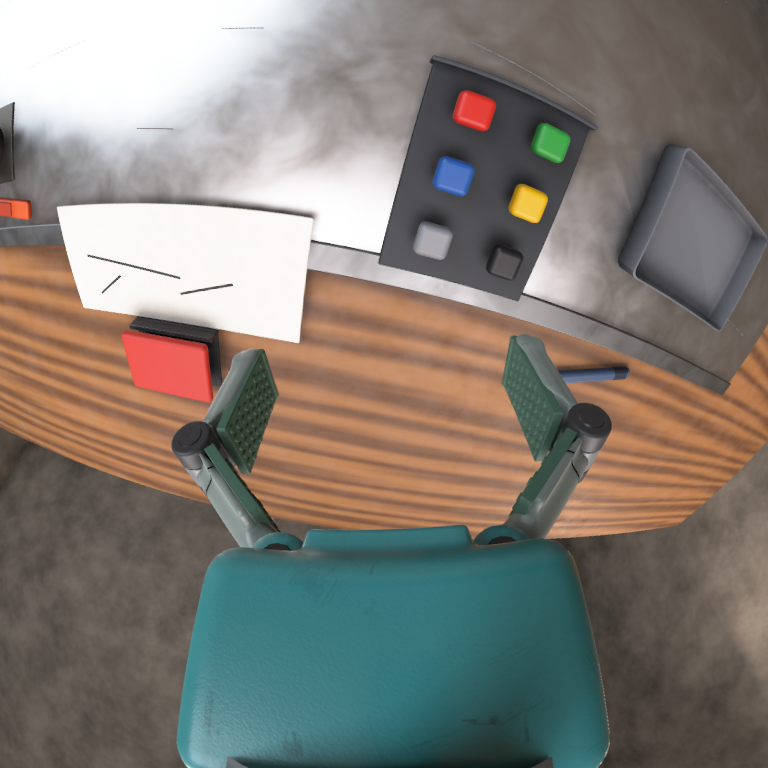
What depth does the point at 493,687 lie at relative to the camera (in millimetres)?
33

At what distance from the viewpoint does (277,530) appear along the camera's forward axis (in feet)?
0.28

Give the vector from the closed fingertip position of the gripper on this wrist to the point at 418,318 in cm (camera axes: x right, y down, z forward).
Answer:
(3.5, -6.2, 22.4)

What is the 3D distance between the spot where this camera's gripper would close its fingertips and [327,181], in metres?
0.22

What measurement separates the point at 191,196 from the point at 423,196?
221 millimetres

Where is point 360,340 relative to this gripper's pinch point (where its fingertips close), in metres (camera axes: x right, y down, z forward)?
(-0.028, -0.041, 0.242)

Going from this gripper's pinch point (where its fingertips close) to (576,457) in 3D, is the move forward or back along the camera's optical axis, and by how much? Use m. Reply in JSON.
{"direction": "back", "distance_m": 0.051}

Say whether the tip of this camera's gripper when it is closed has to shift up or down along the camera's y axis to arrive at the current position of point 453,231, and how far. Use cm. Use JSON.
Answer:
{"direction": "up", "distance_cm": 13.0}

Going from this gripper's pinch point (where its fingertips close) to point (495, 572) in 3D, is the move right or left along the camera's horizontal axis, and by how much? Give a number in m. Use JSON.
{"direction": "right", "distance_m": 0.017}

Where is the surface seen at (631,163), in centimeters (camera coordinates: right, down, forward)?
(24.6, -21.9, 22.6)

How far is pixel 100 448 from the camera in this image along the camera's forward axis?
0.53 m

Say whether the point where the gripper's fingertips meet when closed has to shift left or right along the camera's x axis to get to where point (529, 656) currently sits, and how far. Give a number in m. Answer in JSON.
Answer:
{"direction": "right", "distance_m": 0.020}

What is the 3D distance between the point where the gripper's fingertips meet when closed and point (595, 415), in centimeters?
8.0

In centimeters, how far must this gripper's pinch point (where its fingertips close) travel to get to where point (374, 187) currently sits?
21.0

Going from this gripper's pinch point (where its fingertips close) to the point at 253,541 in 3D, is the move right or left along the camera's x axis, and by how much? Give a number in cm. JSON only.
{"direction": "left", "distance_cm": 3.4}

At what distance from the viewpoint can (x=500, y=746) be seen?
2.6 centimetres

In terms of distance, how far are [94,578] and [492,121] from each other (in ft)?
8.11

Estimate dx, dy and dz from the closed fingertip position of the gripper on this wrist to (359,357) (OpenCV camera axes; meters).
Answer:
(-0.030, -0.023, 0.257)

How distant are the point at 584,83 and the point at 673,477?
86.1cm

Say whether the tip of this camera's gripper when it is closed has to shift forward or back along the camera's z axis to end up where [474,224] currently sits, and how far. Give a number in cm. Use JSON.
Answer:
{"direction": "forward", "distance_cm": 14.3}
